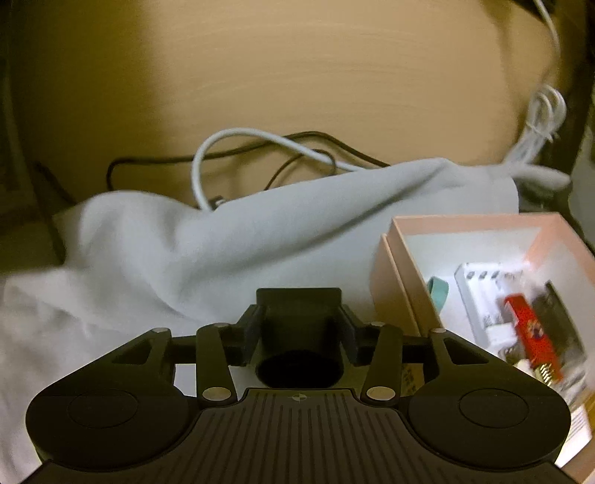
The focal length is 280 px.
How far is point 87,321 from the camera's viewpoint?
15.2 cm

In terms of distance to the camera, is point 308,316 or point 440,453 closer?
point 440,453

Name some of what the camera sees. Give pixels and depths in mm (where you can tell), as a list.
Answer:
- grey cloth (223, 242): 166 mm
- pink box (394, 282): 162 mm
- white cable (238, 131)

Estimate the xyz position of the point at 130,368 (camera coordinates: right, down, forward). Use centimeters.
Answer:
(-4.8, 3.4, 6.2)

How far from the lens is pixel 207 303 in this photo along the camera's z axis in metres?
0.177

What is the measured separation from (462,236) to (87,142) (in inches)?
14.06

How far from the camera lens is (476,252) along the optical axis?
0.196m

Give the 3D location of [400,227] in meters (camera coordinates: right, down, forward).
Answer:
(0.064, -0.013, 0.170)

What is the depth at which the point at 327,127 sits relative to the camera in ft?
0.859

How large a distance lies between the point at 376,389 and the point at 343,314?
2.42 inches

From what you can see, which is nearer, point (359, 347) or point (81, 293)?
point (359, 347)

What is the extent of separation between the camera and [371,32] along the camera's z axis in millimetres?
199

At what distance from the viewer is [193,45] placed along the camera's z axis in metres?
0.184

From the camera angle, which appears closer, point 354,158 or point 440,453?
point 440,453

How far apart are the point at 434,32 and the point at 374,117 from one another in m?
0.123

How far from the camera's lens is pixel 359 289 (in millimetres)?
210

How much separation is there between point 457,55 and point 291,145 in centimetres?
21.8

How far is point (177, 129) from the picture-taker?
23.2 cm
